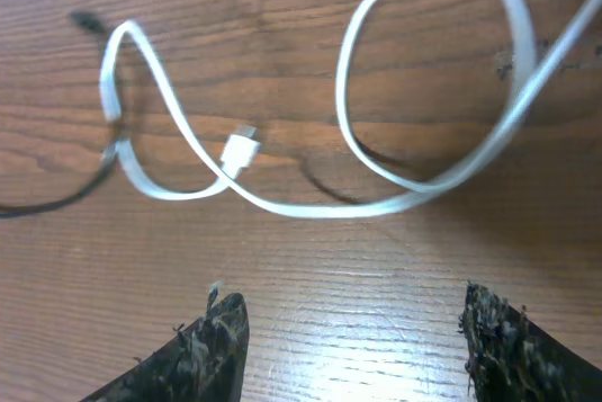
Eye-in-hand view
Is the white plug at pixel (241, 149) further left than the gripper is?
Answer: yes
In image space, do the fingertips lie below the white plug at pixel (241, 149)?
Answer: Yes.
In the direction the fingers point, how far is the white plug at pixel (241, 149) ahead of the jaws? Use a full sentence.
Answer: Counting only the direction the gripper points, the white plug at pixel (241, 149) is ahead of the jaw tips by 12.8 cm.
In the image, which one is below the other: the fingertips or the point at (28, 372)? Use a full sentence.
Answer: The point at (28, 372) appears below the fingertips in the image.
